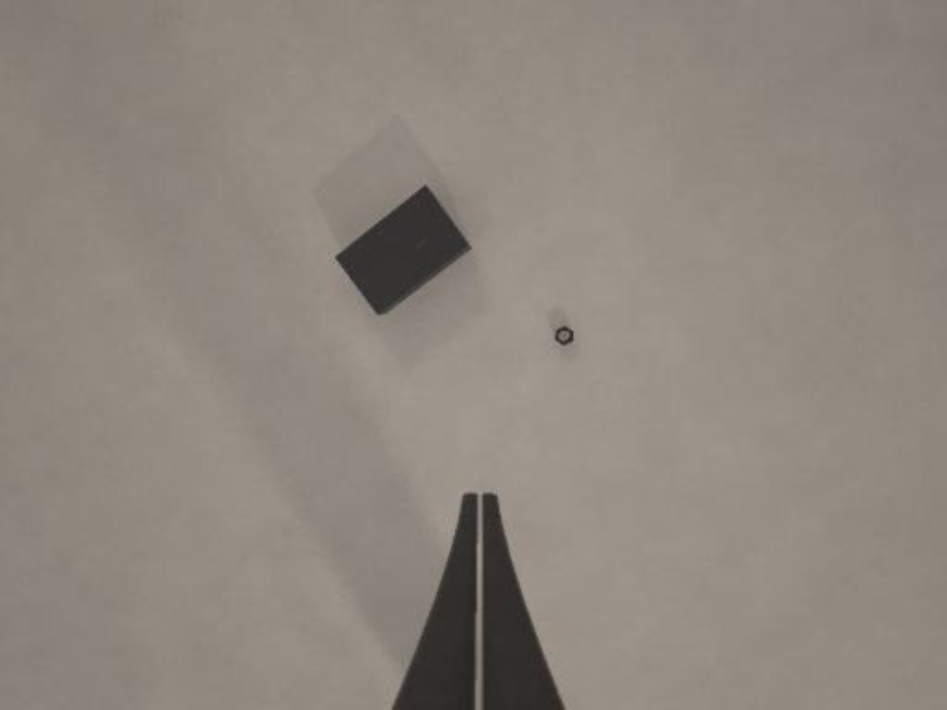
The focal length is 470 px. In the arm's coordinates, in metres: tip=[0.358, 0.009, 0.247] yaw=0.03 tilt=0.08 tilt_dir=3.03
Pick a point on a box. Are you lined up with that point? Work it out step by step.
Box: at (404, 252)
Where the gripper would land: (505, 350)
Error right in the image ≈ -0.074 m
Error up in the image ≈ 0.073 m
Image right, in the arm's axes = (cos(yaw), sin(yaw)) = (cos(0.03), sin(0.03)) = (1.000, 0.030)
Image up, in the arm's axes = (-sin(yaw), cos(yaw)) = (-0.030, 1.000)
Move = error right * image right + error up * image up = -0.074 * (1.000, 0.030) + 0.073 * (-0.030, 1.000) = (-0.076, 0.071) m
New position = tip + move = (0.358, 0.009) + (-0.076, 0.071) = (0.282, 0.080) m
Distance to move = sqrt((-0.076)^2 + 0.071^2) = 0.104 m
Lined up (within 0.02 m)? 0.104 >= 0.02, so no
